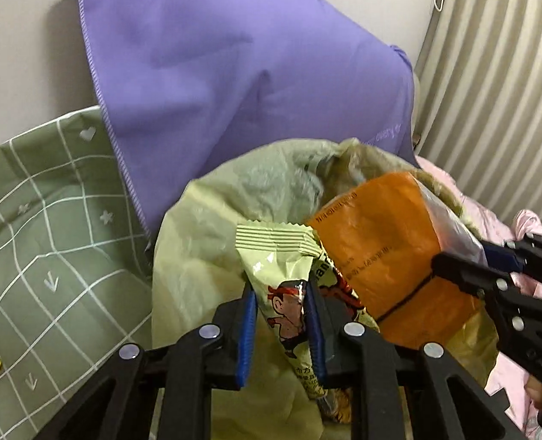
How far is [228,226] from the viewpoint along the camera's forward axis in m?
0.14

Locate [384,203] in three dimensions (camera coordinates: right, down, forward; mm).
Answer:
(69, -10, 151)

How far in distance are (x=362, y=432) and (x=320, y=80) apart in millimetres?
333

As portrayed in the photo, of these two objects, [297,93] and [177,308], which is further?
[297,93]

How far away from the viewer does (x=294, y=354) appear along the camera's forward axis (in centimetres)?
10.2

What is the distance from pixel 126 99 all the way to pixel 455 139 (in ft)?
6.45

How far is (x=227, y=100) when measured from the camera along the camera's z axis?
0.692 feet

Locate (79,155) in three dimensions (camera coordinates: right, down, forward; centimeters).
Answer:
(-16.8, -5.6, 18.1)

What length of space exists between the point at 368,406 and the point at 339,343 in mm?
29

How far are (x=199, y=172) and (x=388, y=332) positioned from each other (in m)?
0.19

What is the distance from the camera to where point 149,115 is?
18.4 centimetres

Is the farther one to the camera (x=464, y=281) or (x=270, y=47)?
(x=270, y=47)

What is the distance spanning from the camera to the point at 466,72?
1185mm

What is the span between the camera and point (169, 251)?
0.12 m

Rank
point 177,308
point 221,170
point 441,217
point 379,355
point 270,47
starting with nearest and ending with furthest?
1. point 379,355
2. point 177,308
3. point 441,217
4. point 221,170
5. point 270,47

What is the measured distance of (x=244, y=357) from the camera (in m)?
0.07

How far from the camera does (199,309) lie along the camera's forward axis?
0.11m

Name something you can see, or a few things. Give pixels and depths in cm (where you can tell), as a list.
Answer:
- ribbed curtain (516, 74)
- orange plastic bag (379, 254): 15.1 cm
- pale green snack wrapper (277, 254): 11.9 cm
- purple cloth (238, 74): 20.7 cm
- green grid-pattern sheet (46, 224)
- yellow-green trash bag (204, 254): 13.1 cm
